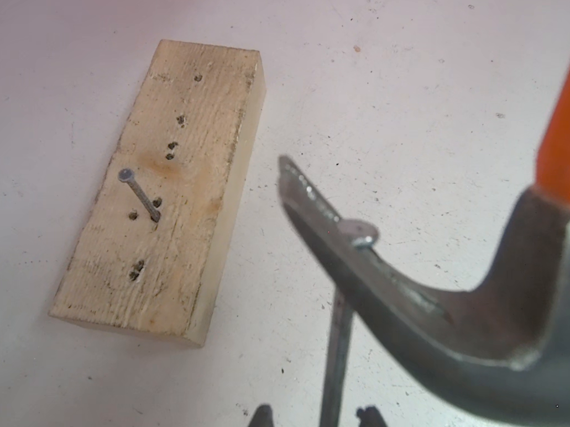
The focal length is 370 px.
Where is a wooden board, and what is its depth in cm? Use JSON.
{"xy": [144, 272], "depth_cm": 21.4}
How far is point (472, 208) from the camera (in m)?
0.27
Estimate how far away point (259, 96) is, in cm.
29.5
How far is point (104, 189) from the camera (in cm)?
23.5
